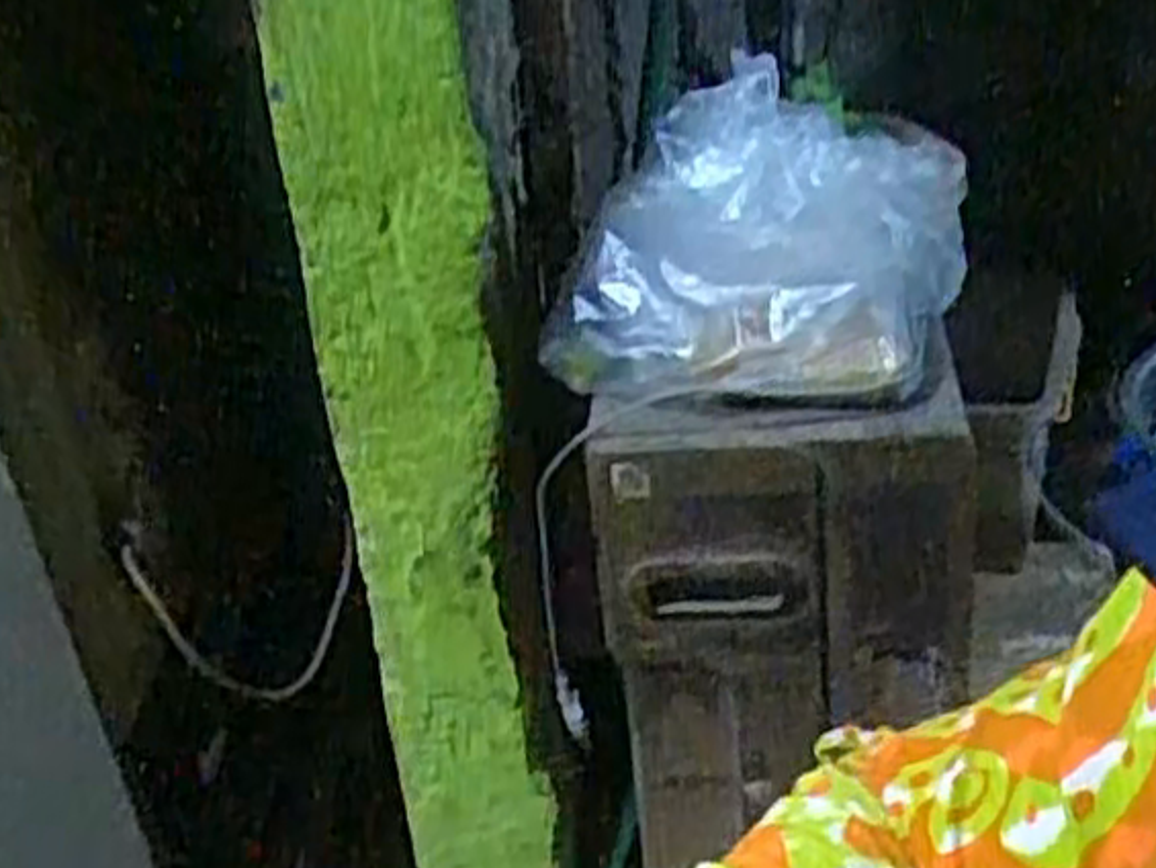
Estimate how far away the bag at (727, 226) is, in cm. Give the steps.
Endpoints: (571, 271), (967, 271)
Actual size ≈ 24.4 cm
Size in the image = 967 - 571 = 396 px
Focal length ≈ 1440 px
Depth = focal length × actual size / size in the image = 1440 × 24.4 / 396 = 88.7 cm
